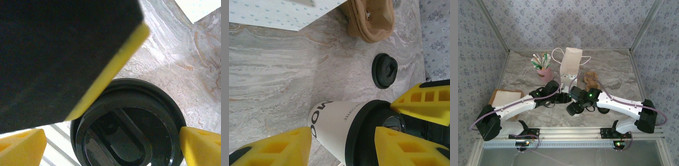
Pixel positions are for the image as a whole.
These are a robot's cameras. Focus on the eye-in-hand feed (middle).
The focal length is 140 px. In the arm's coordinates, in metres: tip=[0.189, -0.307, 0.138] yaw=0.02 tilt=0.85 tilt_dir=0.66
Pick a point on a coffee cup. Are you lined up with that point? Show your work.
Coffee cup: at (333, 128)
Spot straight below the gripper: (282, 110)
Error right in the picture ≈ 0.030 m
Error up in the picture ≈ -0.014 m
Picture right, in the arm's axes = (cos(yaw), sin(yaw)) = (cos(0.02), sin(0.02)) = (1.000, 0.020)
Picture up, in the arm's axes = (-sin(yaw), cos(yaw)) = (-0.020, 1.000)
Move = error right * picture right + error up * picture up = 0.030 * (1.000, 0.020) + (-0.014) * (-0.020, 1.000) = (0.030, -0.013) m
Target = tip + move = (0.189, -0.307) + (0.030, -0.013) = (0.219, -0.320) m
Distance to move = sqrt(0.030^2 + (-0.013)^2) = 0.033 m
Lined up (within 0.02 m)? 0.033 >= 0.02, so no
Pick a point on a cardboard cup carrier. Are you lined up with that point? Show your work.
Cardboard cup carrier: at (370, 20)
Spot straight below the gripper: (282, 110)
Error right in the picture ≈ 0.163 m
Error up in the picture ≈ 0.166 m
Picture right, in the arm's axes = (cos(yaw), sin(yaw)) = (cos(0.02), sin(0.02)) = (1.000, 0.020)
Picture up, in the arm's axes = (-sin(yaw), cos(yaw)) = (-0.020, 1.000)
Move = error right * picture right + error up * picture up = 0.163 * (1.000, 0.020) + 0.166 * (-0.020, 1.000) = (0.160, 0.169) m
Target = tip + move = (0.189, -0.307) + (0.160, 0.169) = (0.349, -0.138) m
Distance to move = sqrt(0.160^2 + 0.169^2) = 0.233 m
Lined up (within 0.02 m)? 0.233 >= 0.02, so no
